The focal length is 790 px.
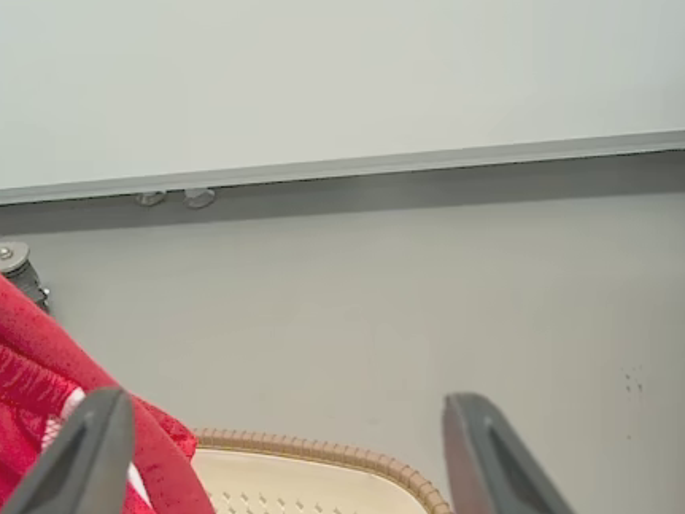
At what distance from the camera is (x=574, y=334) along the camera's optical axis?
691 mm

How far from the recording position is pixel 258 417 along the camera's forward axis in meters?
0.669

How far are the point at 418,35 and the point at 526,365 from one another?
31.0 cm

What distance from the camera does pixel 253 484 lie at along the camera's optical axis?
1.552 ft

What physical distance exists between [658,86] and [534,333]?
0.814ft

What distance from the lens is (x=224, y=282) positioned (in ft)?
2.725

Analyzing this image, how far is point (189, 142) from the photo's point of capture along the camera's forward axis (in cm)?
84.0

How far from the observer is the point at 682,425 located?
1.969ft

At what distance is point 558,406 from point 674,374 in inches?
3.72

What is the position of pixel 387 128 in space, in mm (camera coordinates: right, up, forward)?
(42, 124, 804)

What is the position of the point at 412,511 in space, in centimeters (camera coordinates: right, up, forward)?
(3.9, -14.0, 42.0)

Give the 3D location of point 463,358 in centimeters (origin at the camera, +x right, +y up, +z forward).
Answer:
(10.4, -9.1, 68.9)

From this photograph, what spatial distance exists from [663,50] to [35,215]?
2.450 ft

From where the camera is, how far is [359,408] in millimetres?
662

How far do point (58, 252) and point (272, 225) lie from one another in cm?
27.3

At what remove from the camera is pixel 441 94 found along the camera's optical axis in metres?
0.774

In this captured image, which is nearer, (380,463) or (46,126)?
(380,463)

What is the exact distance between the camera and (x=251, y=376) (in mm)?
710

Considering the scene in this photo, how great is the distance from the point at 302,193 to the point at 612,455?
48.6 centimetres
